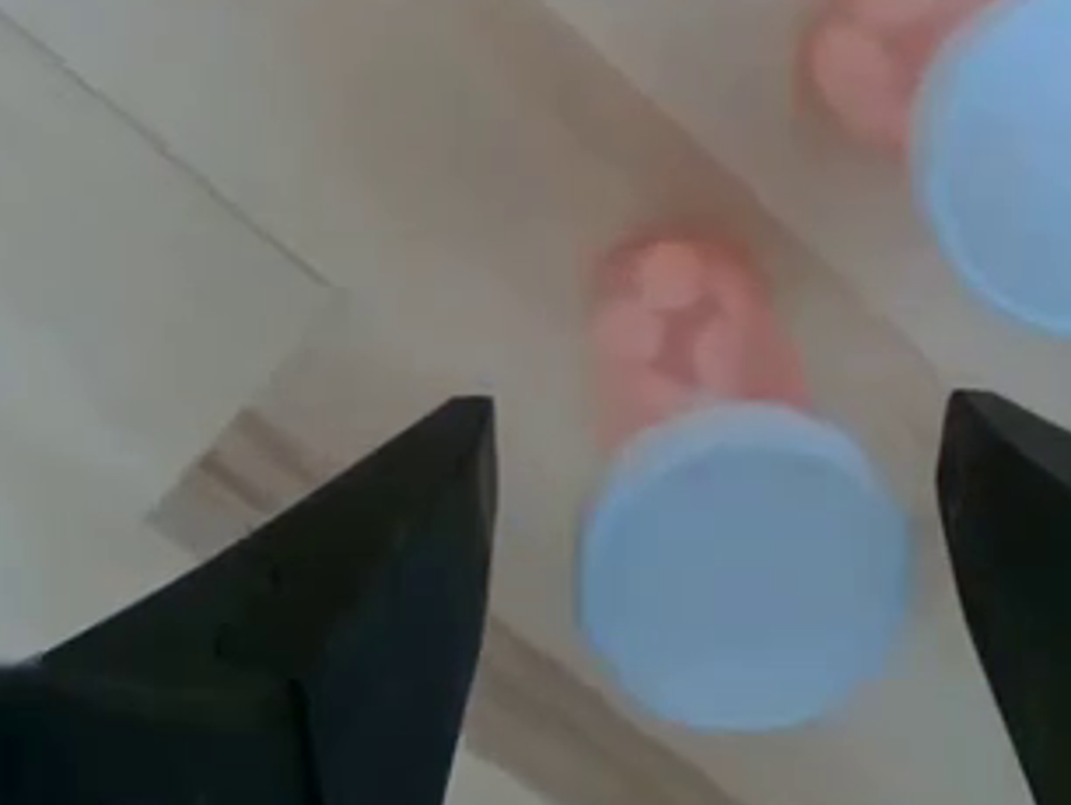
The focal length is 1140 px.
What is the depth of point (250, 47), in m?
0.136
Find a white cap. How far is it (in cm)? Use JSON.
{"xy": [747, 544], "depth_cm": 8.8}
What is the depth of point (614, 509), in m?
0.088
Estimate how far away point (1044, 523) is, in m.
0.083
